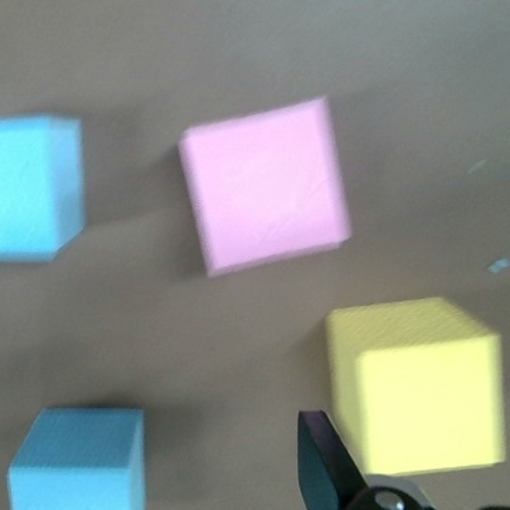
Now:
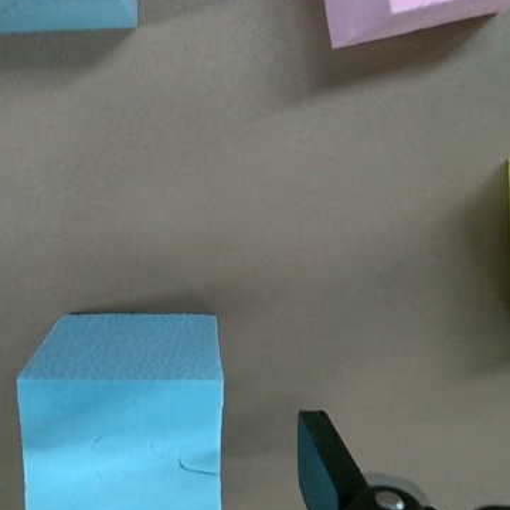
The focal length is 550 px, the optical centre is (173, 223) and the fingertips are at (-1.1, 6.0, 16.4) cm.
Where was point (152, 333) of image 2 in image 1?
[96, 427]
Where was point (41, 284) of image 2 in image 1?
[27, 387]
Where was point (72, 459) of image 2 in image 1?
out of view
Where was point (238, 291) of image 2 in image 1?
[156, 393]
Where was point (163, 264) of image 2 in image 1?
[106, 376]
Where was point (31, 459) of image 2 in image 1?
out of view
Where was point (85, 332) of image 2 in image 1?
[54, 426]
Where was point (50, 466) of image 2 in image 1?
out of view
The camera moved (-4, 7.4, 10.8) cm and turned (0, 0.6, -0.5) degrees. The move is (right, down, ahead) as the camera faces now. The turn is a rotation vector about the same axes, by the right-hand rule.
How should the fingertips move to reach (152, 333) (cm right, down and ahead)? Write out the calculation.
Match in image 1: (96, 427)
Lens distortion: small
Corrected for the turn = (96, 427) rotated by (0, -0.6, 0.5) degrees = (88, 427)
Shift in y = 427 - 333 = 94 px
Pixels from centre = 427 - 223 = 204 px
Depth = (focal length * move down - pixels from centre * move ahead) / shift = (550 * 7.4 - 204 * 10.8) / 94 = (4070 - 2203.2) / 94 = 1866.8 / 94 = 19.9 cm
Right of the camera = (x - centre x) * depth / focal length = (152 - 173) * 19.9 / 550 = -0.8 cm
Down from the camera = (y - centre y) * depth / focal length = (333 - 223) * 19.9 / 550 = 4.0 cm
Offset = (right, down, depth) - fingertips = (-0.8, 4.0, 19.9) - (-1.1, 6.0, 16.4) = (0.3, -2.0, 3.5) cm
Would the fingertips close on that exact spot? no
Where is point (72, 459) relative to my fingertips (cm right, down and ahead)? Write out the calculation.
Match in image 1: out of view, so can't triangulate
Depth ≈ 15.4 cm
Right of the camera = (x - centre x) * depth / focal length = (72 - 173) * 15.4 / 550 = -2.8 cm
Down from the camera = (y - centre y) * depth / focal length = (459 - 223) * 15.4 / 550 = 6.6 cm
Offset = (right, down, depth) - fingertips = (-2.8, 6.6, 15.4) - (-1.1, 6.0, 16.4) = (-1.7, 0.6, -1.0) cm
Would the fingertips close on that exact spot? yes
